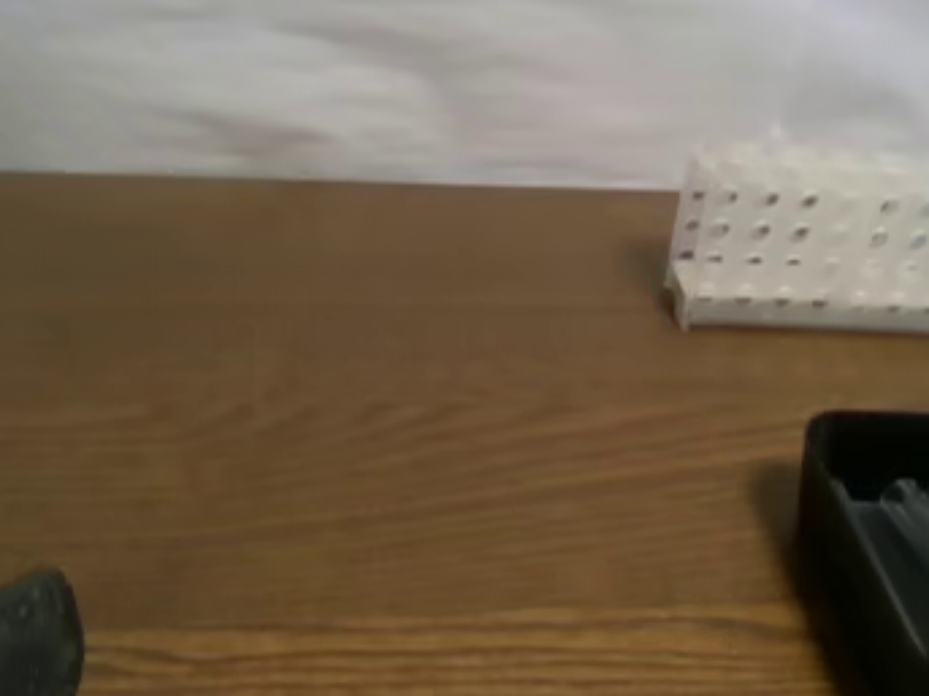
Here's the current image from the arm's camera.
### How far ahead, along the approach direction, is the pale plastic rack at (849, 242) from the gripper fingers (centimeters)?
37.6 cm.

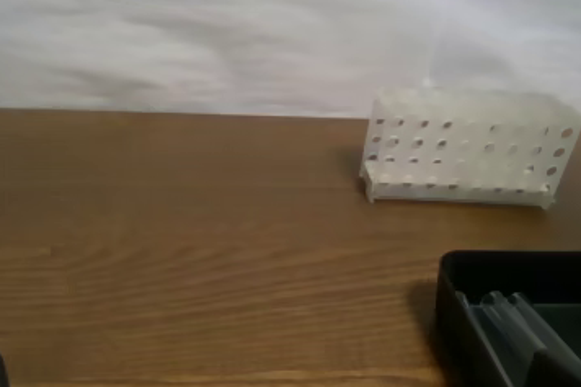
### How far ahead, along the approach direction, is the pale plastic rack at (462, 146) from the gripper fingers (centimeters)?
37.5 cm.

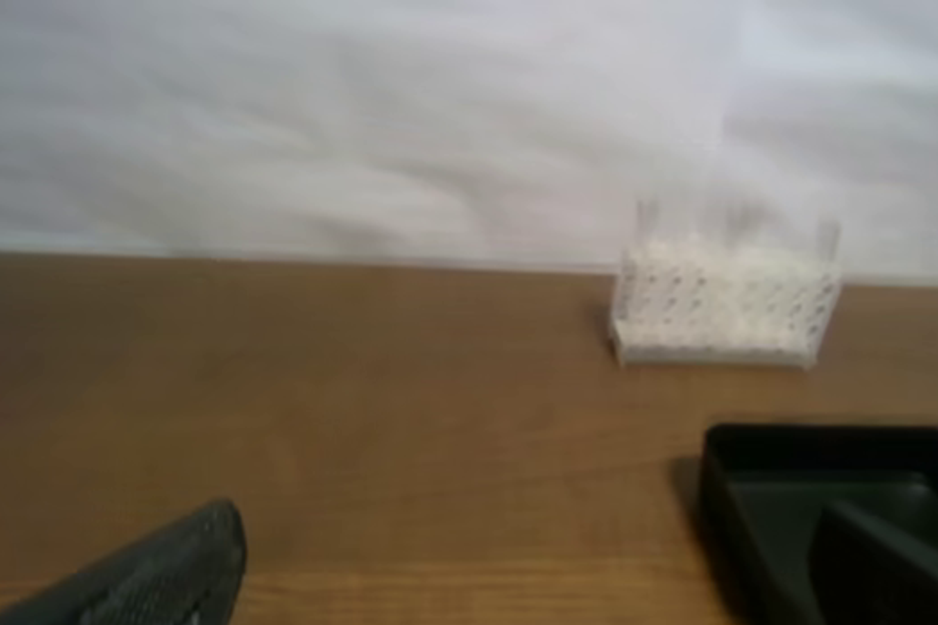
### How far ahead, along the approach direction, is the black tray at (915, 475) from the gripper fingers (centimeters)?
23.3 cm.

